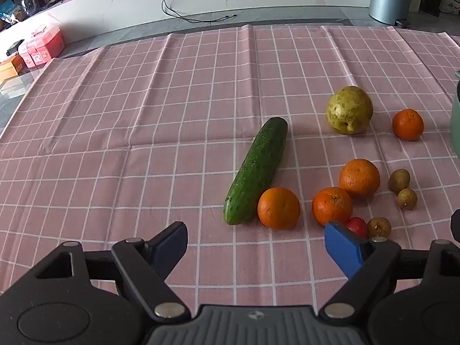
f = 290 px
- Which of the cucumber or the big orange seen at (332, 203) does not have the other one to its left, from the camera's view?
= the cucumber
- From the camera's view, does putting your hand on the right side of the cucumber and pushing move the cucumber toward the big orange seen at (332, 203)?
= no
